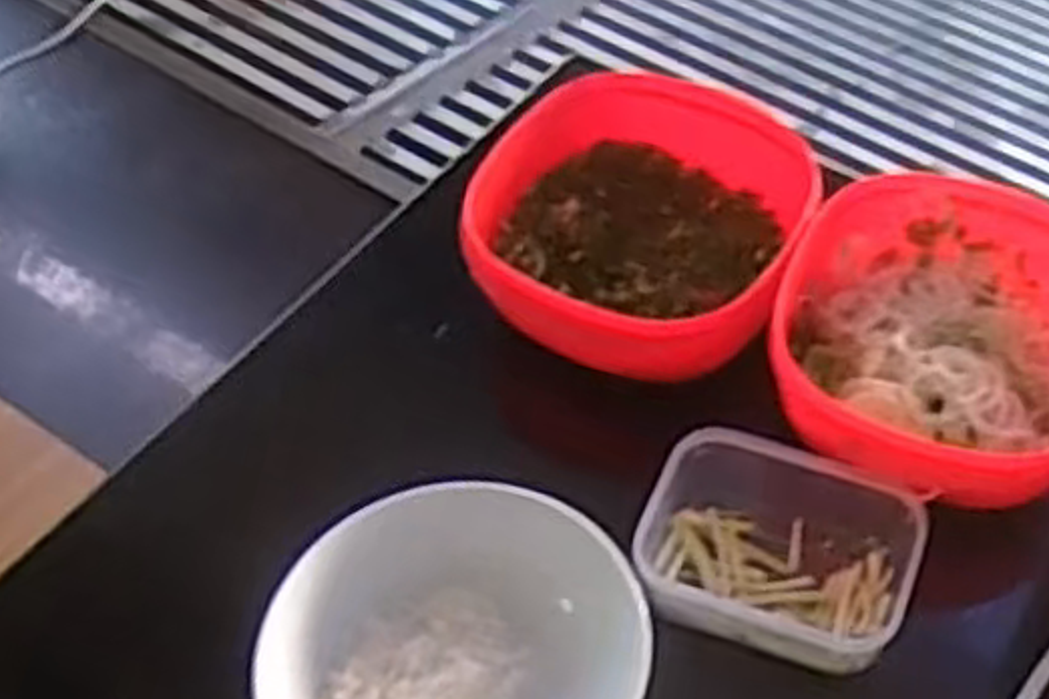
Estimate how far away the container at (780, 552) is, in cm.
78.0
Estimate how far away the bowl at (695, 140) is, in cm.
92.4
